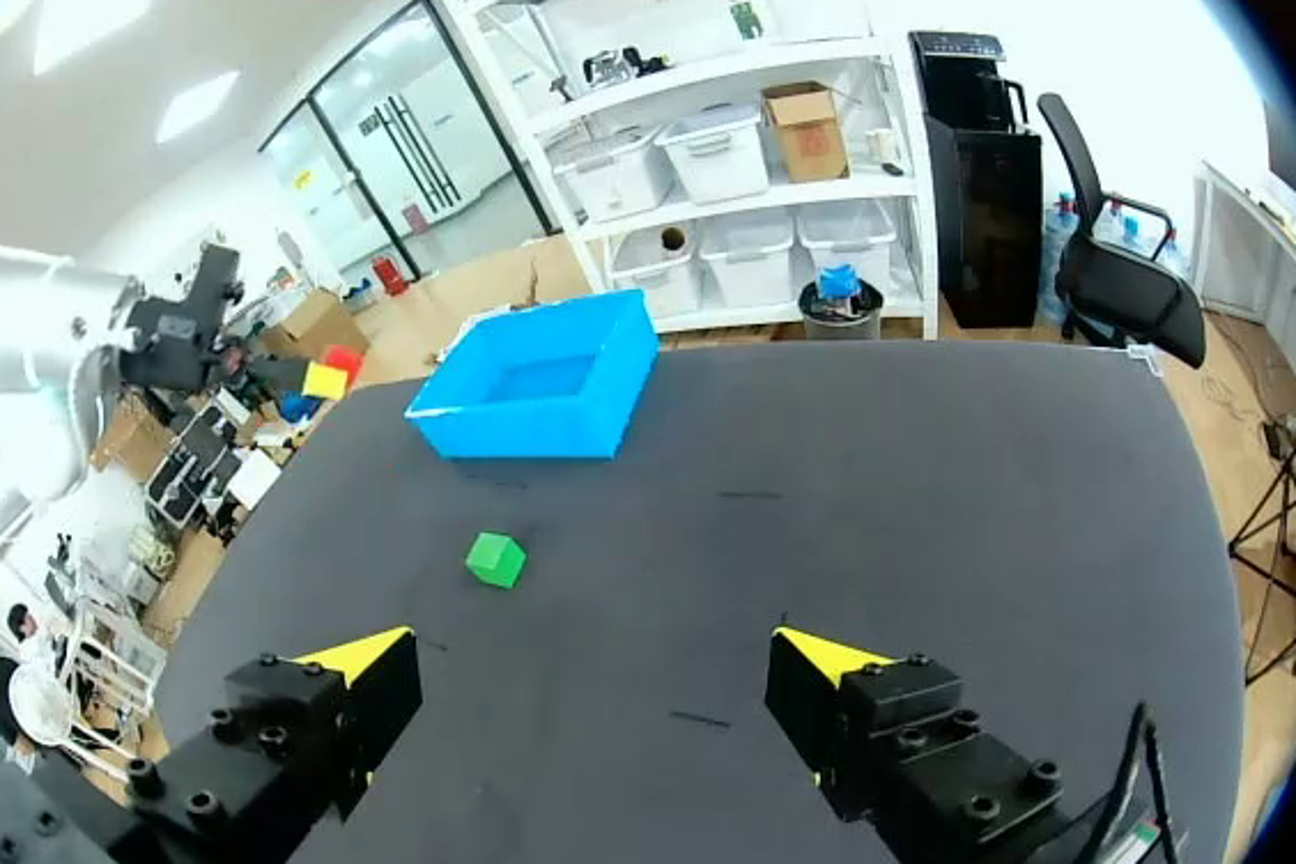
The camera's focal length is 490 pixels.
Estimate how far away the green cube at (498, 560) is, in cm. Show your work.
Real span ≈ 4.5 cm
Opposite edges: (468, 549), (522, 569)
Apparent span = sqrt((522 - 468)^2 + (569 - 549)^2) = 58 px
Depth = focal length * real span / apparent span = 490 * 4.5 / 58 = 38.0 cm
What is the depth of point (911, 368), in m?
0.354
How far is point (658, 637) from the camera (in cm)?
29.2
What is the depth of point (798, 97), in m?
0.904
